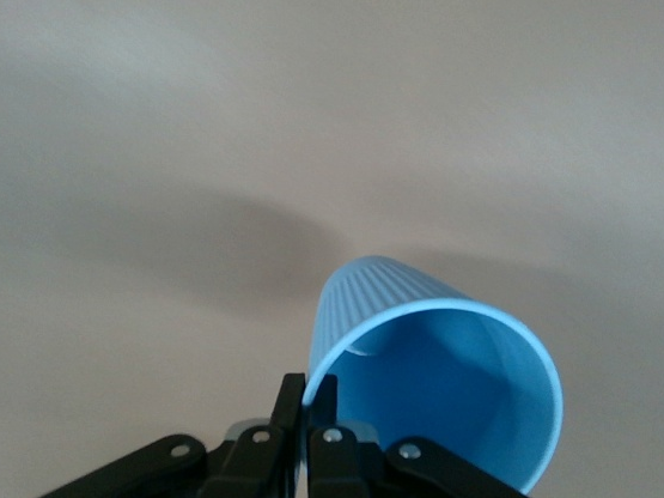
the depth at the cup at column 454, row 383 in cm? 19.7 cm
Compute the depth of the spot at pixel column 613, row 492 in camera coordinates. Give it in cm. 35.3 cm
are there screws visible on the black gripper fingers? yes, you can see silver screws on the black fingers.
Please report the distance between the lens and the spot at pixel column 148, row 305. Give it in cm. 32.3 cm
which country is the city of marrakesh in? marrakesh is in morocco.
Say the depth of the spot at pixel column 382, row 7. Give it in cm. 27.6 cm
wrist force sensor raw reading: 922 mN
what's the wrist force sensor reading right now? 922 mN
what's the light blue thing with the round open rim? it's a plastic-looking cup.
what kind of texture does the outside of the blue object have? it has ridges running along its side.
